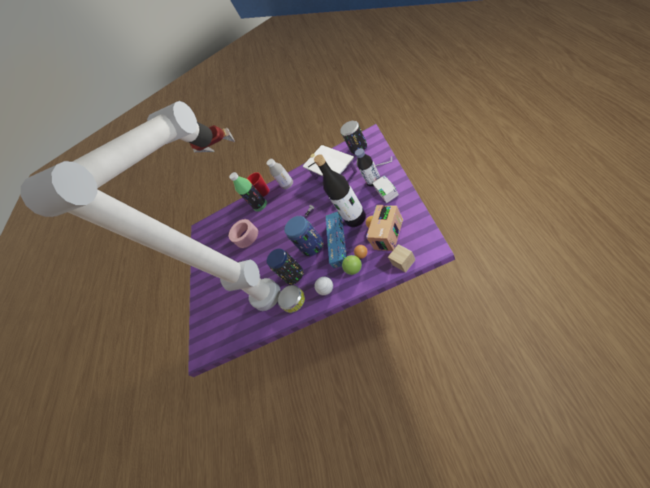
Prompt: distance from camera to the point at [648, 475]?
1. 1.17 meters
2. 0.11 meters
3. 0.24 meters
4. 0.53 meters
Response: 1. 1.17 meters

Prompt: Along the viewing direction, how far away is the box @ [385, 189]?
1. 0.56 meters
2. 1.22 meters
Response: 2. 1.22 meters

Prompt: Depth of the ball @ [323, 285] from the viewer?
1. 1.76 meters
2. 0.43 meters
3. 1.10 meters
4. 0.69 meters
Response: 3. 1.10 meters

